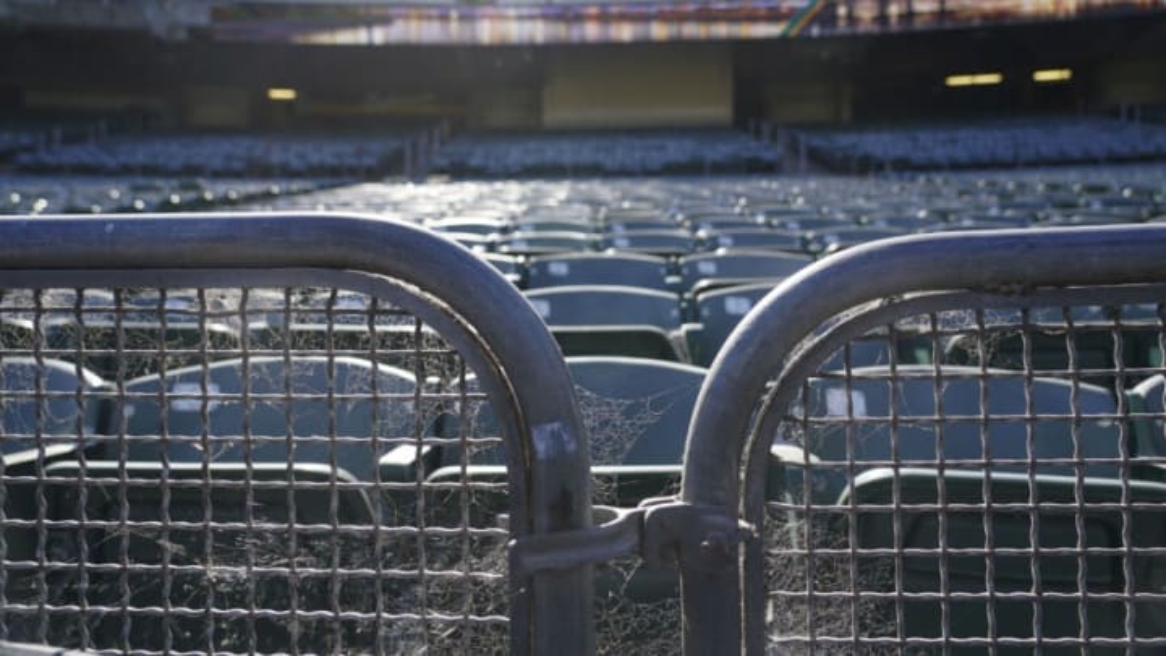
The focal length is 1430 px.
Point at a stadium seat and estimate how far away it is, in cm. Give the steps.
Pixel: (611, 319)
Edge pixels: (535, 308), (679, 329)
Apparent span = sqrt((679 - 535)^2 + (329 - 308)^2) = 146 px
Physical span ≈ 40.2 cm
Distance = focal length * physical span / apparent span = 1430 * 40.2 / 146 = 393.7 cm
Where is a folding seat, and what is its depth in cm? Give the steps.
Pixel: (980, 496)
Edge pixels: (802, 425), (1158, 567)
Apparent span = sqrt((1158 - 802)^2 + (567 - 425)^2) = 383 px
Physical span ≈ 64.1 cm
Distance = focal length * physical span / apparent span = 1430 * 64.1 / 383 = 239.3 cm
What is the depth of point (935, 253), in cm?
193.0
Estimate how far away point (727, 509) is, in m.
1.934
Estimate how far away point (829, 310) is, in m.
1.931
